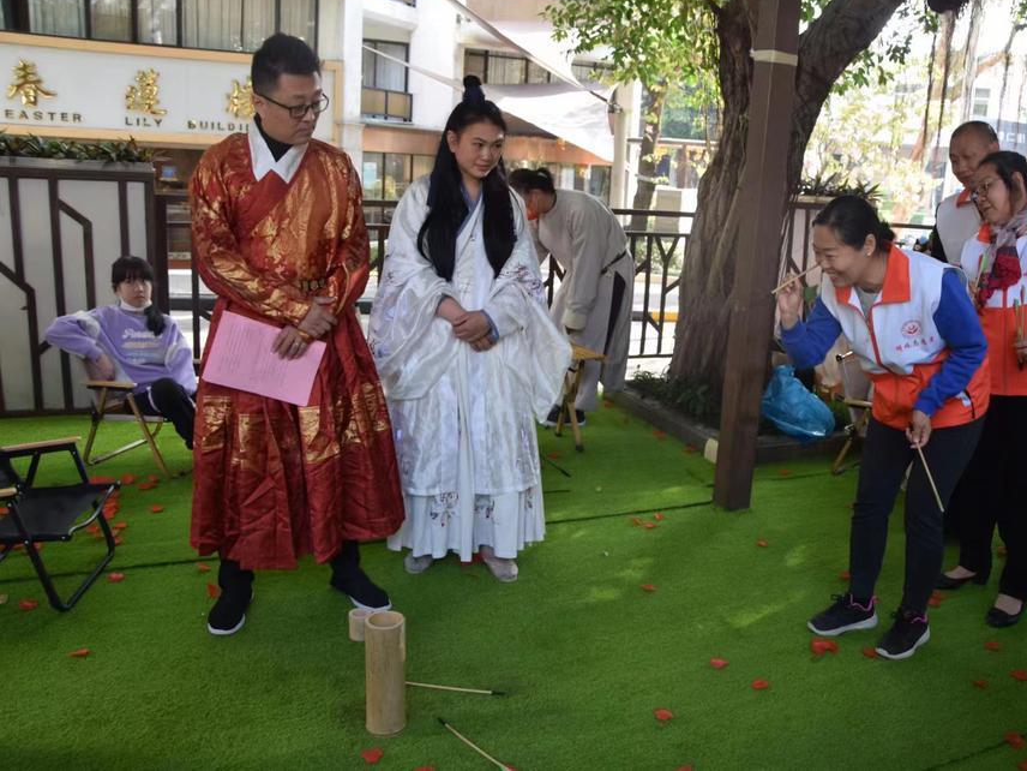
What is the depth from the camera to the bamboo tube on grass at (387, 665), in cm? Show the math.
Edge pixels: (383, 611), (386, 736)
Physical span across the view ≈ 30.8 cm
Apparent span = √((386 − 383)² + (736 − 611)²) = 125 px
Focal length ≈ 980 px
Depth = focal length × physical span / apparent span = 980 × 30.8 / 125 = 241.5 cm
